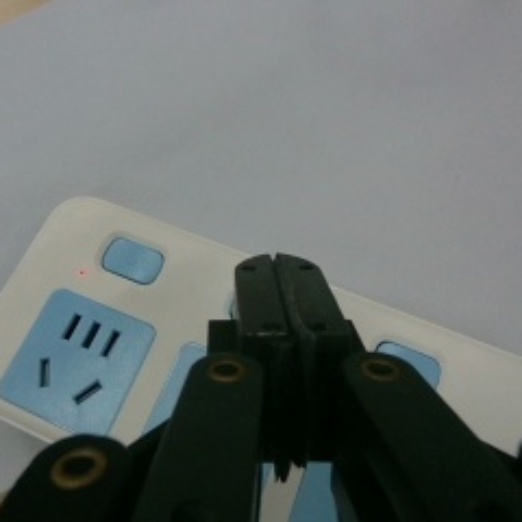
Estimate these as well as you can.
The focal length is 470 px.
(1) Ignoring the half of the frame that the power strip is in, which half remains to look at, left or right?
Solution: Right
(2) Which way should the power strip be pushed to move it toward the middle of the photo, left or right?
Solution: Right
